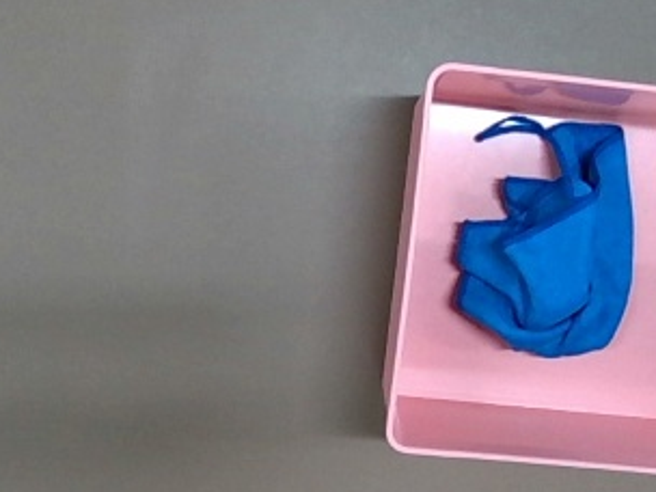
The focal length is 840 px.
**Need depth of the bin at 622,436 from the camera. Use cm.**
59.3 centimeters

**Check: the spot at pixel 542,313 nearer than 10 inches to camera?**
No

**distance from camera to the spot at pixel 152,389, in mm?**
616 millimeters

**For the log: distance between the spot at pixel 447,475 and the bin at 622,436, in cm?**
13.0 centimeters

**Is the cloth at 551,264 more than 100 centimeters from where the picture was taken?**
No

